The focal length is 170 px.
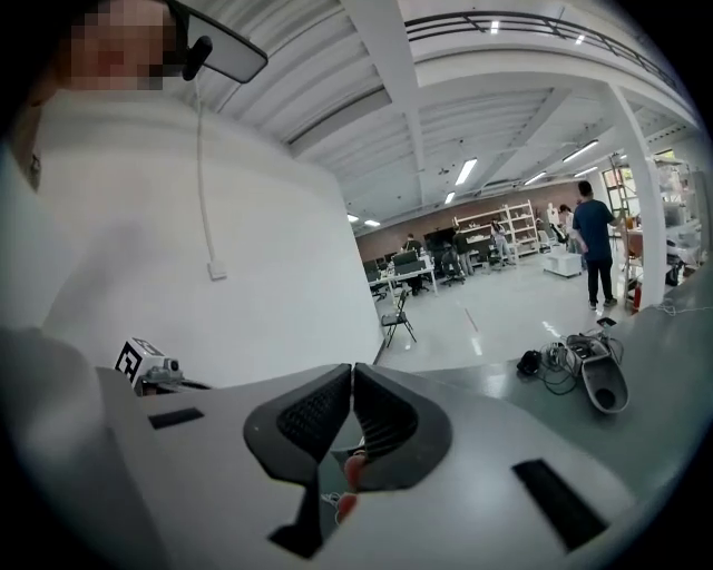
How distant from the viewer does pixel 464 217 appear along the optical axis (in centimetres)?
457.9

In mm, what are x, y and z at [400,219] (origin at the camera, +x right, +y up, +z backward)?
(1314, 1902, -4869)

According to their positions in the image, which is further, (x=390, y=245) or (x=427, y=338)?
(x=390, y=245)

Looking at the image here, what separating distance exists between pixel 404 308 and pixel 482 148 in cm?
382.3

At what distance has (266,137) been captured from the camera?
1180mm

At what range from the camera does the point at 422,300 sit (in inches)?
168.20

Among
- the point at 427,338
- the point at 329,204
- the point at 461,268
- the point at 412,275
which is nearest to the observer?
the point at 329,204

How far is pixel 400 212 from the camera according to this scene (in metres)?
5.09

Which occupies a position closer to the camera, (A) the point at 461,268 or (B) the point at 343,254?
(B) the point at 343,254

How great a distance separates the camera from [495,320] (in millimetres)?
2215

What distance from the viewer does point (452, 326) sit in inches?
99.76

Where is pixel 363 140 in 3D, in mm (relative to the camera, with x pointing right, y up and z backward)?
(82, 1800, -1773)

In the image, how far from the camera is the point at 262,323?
93.2 cm

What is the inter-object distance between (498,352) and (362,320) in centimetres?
173.7

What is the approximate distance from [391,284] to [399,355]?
2.74 meters

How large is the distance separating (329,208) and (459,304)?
313.3cm

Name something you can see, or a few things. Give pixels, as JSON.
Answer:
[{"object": "grey machine", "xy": [599, 382]}]

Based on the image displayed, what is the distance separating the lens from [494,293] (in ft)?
10.18
